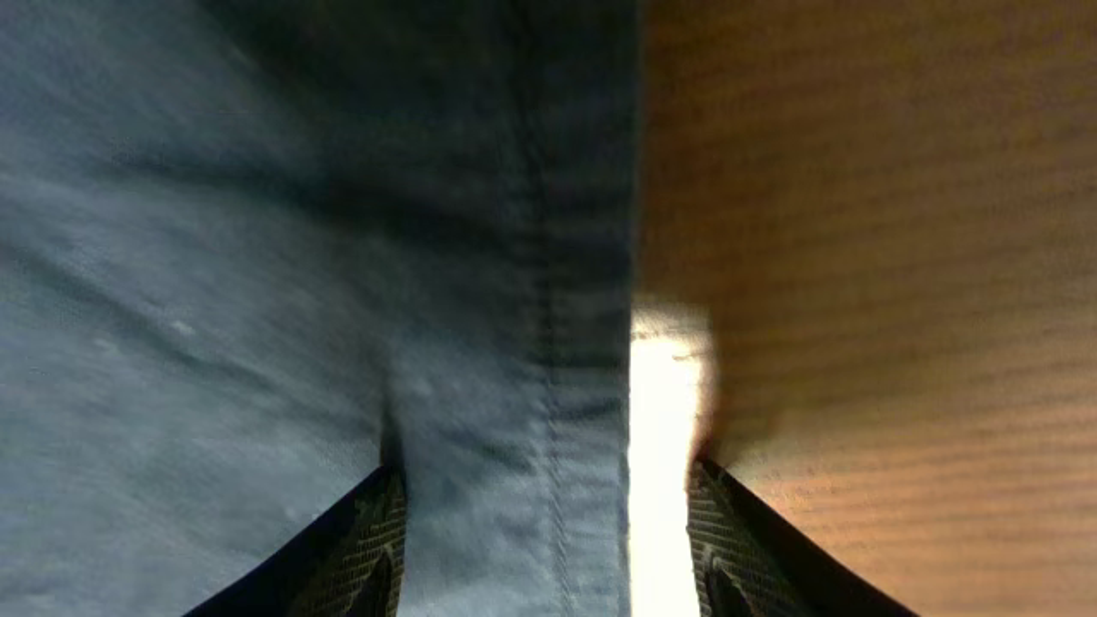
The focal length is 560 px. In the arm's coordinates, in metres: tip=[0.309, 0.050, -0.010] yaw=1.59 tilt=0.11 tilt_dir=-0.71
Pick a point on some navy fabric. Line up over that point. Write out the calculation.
Navy fabric: pixel (317, 179)
Spot straight below the gripper: (544, 492)
Gap right in the image ≈ -0.030 m
Gap up in the image ≈ 0.057 m
Image right, in the arm's axes = (cos(yaw), sin(yaw)) = (cos(1.59), sin(1.59)) = (-0.019, 1.000)
Image up, in the arm's axes = (-sin(yaw), cos(yaw)) = (-1.000, -0.019)
Move = gap right * image right + gap up * image up = -0.030 * (-0.019, 1.000) + 0.057 * (-1.000, -0.019) = (-0.056, -0.031) m
Target = tip + move = (0.309, 0.050) + (-0.056, -0.031) = (0.253, 0.019) m
Length of the move = sqrt((-0.056)^2 + (-0.031)^2) = 0.064 m
Lined up to begin with (within 0.02 m)? 0.064 >= 0.02, so no
